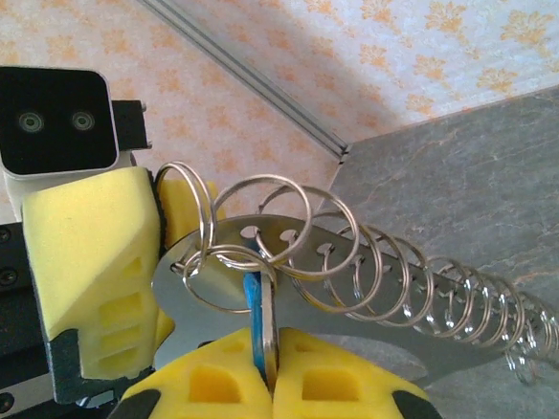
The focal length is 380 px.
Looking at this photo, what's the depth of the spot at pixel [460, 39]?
50.3 centimeters.

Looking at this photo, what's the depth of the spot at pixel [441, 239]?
50.3 centimeters.

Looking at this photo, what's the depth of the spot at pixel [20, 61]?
65.2 centimeters.

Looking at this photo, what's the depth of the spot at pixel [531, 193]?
43.3 centimeters.

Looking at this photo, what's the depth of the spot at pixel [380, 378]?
6.8 centimeters.

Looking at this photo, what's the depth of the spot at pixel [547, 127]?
46.4 centimeters.

